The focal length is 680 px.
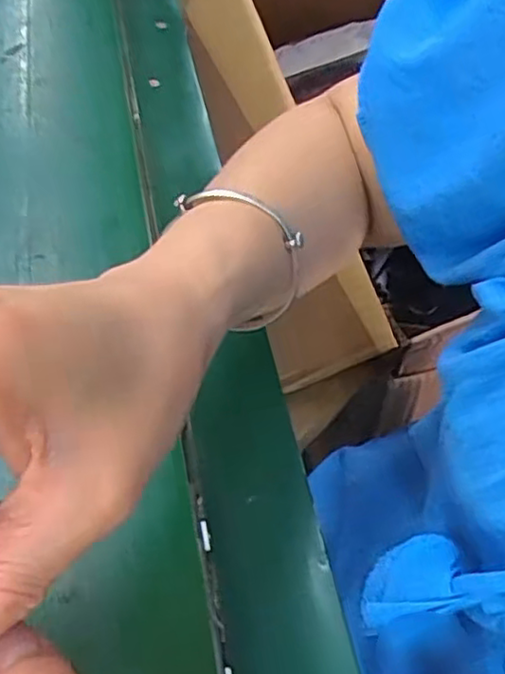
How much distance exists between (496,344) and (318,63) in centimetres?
51.5

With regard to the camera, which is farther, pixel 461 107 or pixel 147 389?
pixel 461 107

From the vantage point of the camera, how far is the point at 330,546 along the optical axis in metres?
0.44

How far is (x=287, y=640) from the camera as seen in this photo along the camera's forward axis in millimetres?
281

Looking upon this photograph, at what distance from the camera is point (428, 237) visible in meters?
0.27

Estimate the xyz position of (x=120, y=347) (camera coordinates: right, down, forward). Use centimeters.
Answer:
(-3.1, 0.2, 15.8)

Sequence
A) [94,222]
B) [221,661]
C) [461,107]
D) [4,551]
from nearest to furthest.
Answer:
1. [4,551]
2. [461,107]
3. [221,661]
4. [94,222]

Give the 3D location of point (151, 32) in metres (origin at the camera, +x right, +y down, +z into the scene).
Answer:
(-0.082, -0.245, 0.539)

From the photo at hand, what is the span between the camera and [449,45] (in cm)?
25.2

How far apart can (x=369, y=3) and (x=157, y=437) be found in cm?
66.0

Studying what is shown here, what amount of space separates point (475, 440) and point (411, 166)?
105 millimetres

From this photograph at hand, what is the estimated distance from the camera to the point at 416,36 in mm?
263

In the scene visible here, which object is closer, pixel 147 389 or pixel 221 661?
pixel 147 389

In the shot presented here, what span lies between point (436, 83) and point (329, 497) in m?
0.31

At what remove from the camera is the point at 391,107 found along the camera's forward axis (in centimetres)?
27.3

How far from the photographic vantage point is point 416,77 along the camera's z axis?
25.9 cm

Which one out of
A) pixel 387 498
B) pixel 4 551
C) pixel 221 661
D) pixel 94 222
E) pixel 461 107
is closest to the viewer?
pixel 4 551

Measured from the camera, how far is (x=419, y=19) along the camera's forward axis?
0.27 meters

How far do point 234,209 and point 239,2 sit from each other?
32.4 cm

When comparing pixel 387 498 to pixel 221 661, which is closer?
pixel 221 661

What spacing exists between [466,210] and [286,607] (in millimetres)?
174

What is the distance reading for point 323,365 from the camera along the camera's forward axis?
0.54 m

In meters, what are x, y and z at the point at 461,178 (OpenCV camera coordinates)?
(0.073, -0.056, 0.240)
